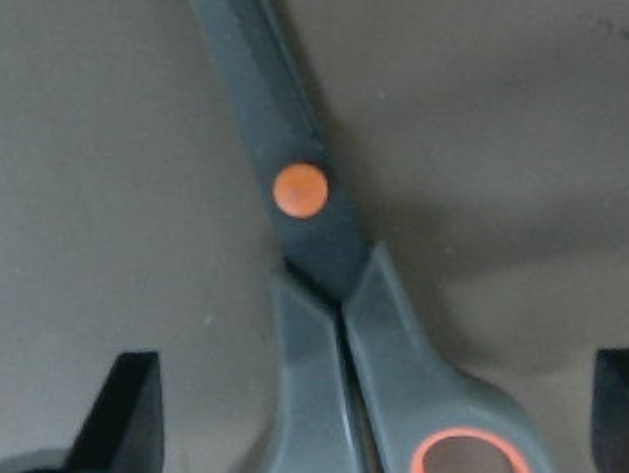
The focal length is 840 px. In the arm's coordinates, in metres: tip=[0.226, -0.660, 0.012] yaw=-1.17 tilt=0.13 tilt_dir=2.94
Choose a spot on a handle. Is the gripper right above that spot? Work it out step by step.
Handle: pixel (422, 404)
Where the gripper would land: (373, 427)
Offset right in the picture ~ 0.010 m
Offset up in the picture ~ 0.005 m
Picture right, in the arm's axes = (cos(yaw), sin(yaw)) = (cos(-1.17), sin(-1.17)) = (0.390, -0.921)
Picture up, in the arm's axes = (-sin(yaw), cos(yaw)) = (0.921, 0.390)
Move = offset right * picture right + offset up * picture up = 0.010 * (0.390, -0.921) + 0.005 * (0.921, 0.390) = (0.009, -0.007) m
New position = tip + move = (0.226, -0.660) + (0.009, -0.007) = (0.235, -0.667) m
Distance to move = sqrt(0.009**2 + (-0.007)**2) = 0.011 m
Lined up (within 0.02 m)? 0.011 < 0.02, so yes
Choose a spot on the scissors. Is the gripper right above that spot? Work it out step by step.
Scissors: pixel (353, 346)
Where the gripper would land: (373, 427)
Offset right in the picture ~ -0.004 m
Offset up in the picture ~ 0.016 m
Picture right, in the arm's axes = (cos(yaw), sin(yaw)) = (cos(-1.17), sin(-1.17)) = (0.390, -0.921)
Picture up, in the arm's axes = (-sin(yaw), cos(yaw)) = (0.921, 0.390)
Move = offset right * picture right + offset up * picture up = -0.004 * (0.390, -0.921) + 0.016 * (0.921, 0.390) = (0.013, 0.010) m
New position = tip + move = (0.226, -0.660) + (0.013, 0.010) = (0.239, -0.650) m
Distance to move = sqrt(0.013**2 + 0.010**2) = 0.016 m
Lined up (within 0.02 m)? 0.016 < 0.02, so yes
